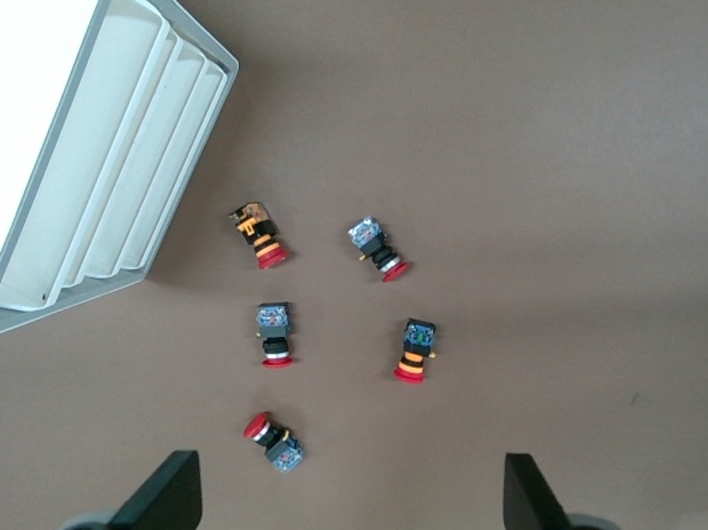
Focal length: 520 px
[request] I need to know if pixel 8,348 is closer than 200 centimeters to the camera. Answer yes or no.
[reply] yes
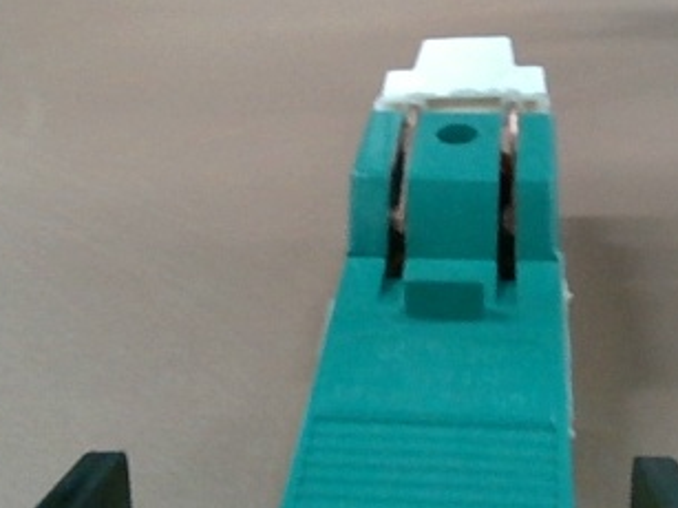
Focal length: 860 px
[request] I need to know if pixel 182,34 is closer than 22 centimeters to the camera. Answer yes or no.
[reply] no
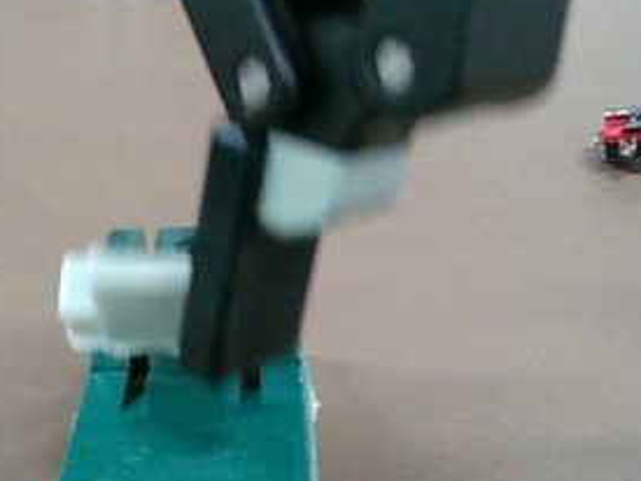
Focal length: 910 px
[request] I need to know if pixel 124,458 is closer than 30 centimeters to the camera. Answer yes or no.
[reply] yes
